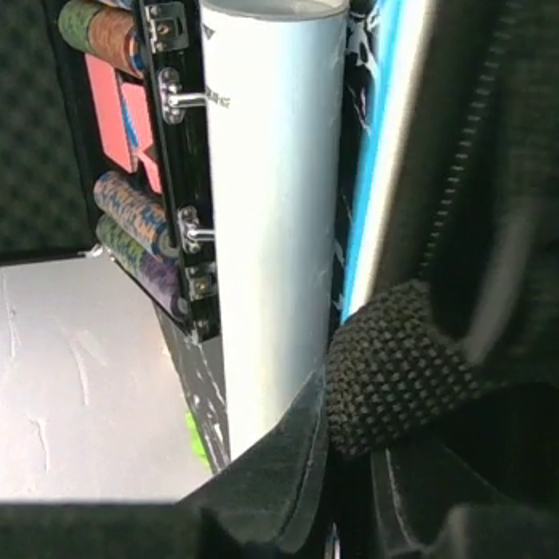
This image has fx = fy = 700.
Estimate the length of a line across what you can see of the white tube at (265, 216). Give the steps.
Real size ≈ 6.2 cm
Edges: (213, 220), (333, 212)
Size in the image = √((333 - 213)² + (220 - 212)²) = 120 px
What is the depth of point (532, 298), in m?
0.078
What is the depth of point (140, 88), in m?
0.493
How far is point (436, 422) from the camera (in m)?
0.104
